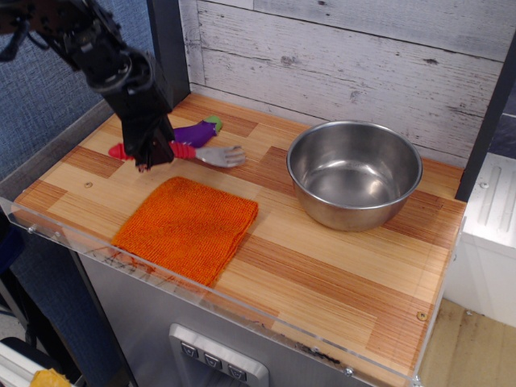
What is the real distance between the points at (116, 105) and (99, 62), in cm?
4.4
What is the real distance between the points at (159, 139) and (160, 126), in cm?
4.5
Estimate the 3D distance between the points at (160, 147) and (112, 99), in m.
0.062
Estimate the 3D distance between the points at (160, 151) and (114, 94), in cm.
6.9
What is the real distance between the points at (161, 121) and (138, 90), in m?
0.076
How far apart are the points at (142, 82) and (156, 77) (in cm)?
1.5
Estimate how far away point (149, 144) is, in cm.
43.3
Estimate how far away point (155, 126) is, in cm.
47.5
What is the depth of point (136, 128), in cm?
41.6
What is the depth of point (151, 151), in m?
0.442
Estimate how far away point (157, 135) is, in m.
0.434
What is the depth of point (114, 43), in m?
0.378
